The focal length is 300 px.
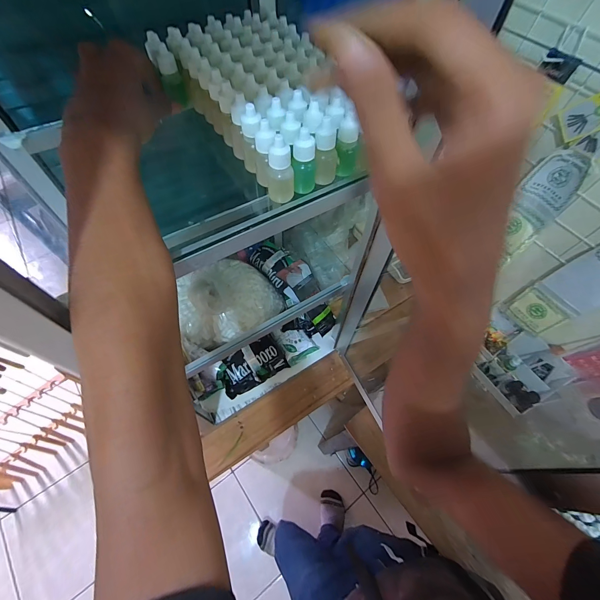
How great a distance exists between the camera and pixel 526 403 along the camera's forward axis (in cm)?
69.3

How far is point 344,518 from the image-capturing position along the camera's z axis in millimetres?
1199

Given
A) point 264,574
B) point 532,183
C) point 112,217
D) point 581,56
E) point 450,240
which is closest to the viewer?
point 450,240

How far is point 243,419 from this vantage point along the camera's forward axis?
61.3cm

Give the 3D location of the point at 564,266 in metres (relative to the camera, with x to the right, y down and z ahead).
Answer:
(0.511, -0.066, 0.582)

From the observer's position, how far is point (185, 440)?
19.0 centimetres

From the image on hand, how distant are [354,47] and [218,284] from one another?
1.455ft

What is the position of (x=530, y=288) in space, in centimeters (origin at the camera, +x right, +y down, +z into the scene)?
(50.0, -2.5, 65.1)

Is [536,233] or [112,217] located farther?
[536,233]

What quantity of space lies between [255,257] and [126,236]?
0.43 meters

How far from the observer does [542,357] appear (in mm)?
699

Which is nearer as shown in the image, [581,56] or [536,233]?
[581,56]

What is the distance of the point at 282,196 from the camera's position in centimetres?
27.2

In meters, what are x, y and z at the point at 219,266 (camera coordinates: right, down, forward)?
(-0.157, -0.065, 0.587)

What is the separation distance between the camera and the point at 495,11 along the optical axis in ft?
0.53

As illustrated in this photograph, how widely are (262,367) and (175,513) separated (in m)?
0.44

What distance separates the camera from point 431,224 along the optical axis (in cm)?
12.6

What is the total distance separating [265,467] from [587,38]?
147.9cm

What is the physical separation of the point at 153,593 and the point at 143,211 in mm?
220

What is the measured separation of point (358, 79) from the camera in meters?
0.12

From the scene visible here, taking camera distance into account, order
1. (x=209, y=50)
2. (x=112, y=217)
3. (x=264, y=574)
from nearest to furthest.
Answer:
(x=112, y=217) → (x=209, y=50) → (x=264, y=574)

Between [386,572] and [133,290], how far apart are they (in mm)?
658

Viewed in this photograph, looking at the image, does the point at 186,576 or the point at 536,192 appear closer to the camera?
the point at 186,576
